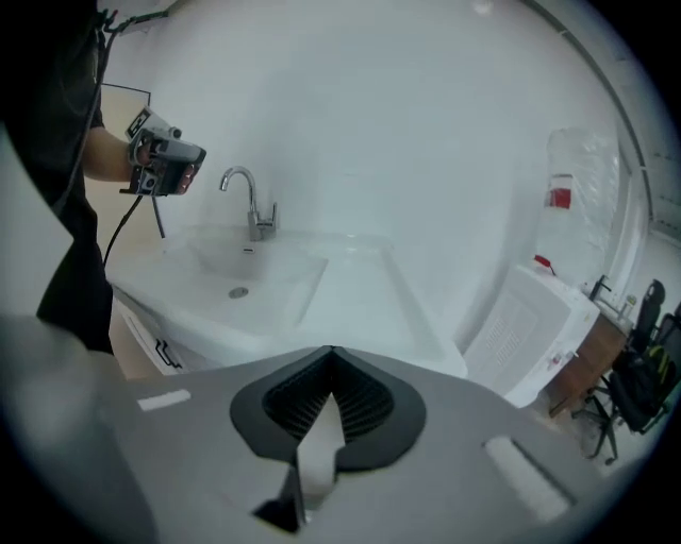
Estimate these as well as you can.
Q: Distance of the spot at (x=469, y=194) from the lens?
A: 0.468 metres
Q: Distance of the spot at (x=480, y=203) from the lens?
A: 0.472 metres
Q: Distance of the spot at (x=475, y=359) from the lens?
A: 0.700 metres
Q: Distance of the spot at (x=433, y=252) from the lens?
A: 0.576 metres
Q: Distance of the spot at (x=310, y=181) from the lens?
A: 0.534 metres
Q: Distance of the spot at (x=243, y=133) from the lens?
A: 0.474 metres
